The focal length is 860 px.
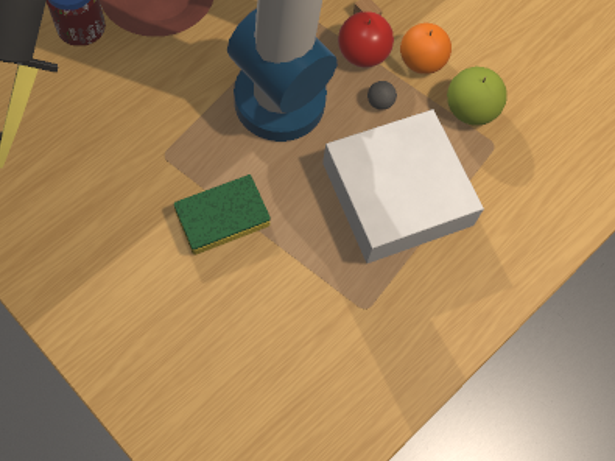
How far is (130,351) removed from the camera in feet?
3.385

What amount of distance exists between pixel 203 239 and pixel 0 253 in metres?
0.251

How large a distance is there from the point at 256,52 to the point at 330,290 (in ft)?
1.008

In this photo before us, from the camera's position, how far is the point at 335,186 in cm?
111.2

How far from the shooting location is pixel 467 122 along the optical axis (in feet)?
3.745

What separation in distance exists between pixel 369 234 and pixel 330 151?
0.120 m

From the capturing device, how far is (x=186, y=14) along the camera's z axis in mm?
1204

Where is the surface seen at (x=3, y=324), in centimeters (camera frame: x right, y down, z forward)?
(-62.2, 19.2, 177.8)

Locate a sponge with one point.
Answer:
[221, 214]

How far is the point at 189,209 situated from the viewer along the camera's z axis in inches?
42.37

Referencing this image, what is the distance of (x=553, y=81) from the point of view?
1208mm

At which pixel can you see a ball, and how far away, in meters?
[382, 95], 1.141 meters

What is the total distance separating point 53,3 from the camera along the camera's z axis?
1.103 m

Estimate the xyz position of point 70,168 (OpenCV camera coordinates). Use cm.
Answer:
(-30.7, -8.0, 111.6)

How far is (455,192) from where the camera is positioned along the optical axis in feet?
3.514
